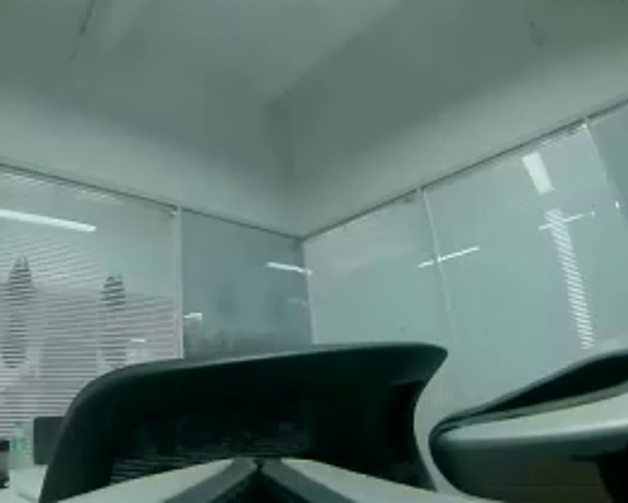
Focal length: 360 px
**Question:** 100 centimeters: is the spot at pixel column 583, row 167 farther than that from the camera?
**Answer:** yes

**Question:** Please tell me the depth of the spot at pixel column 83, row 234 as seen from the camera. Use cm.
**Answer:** 186.6 centimeters, roughly.

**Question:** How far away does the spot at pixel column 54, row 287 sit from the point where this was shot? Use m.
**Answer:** That's 1.666 meters.

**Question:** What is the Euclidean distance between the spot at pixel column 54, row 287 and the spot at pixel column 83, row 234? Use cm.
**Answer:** 36.4 centimeters or so.

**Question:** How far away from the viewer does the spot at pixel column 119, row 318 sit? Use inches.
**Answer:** It's 74.4 inches away.

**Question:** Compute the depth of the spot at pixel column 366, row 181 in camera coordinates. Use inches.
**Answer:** Its depth is about 113.5 inches.

